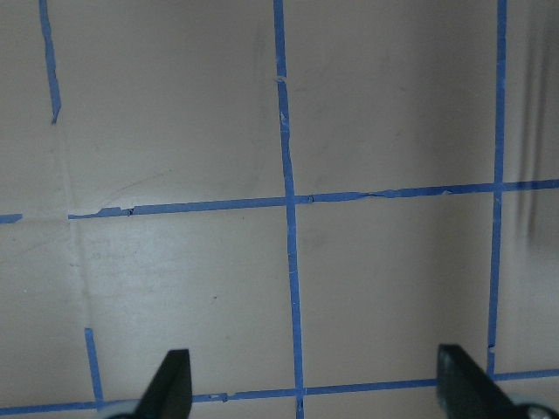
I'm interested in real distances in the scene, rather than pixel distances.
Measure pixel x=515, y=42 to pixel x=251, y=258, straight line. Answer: roughly 37.2 cm
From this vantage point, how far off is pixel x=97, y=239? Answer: roughly 45.5 cm
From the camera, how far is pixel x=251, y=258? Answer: roughly 46.4 cm
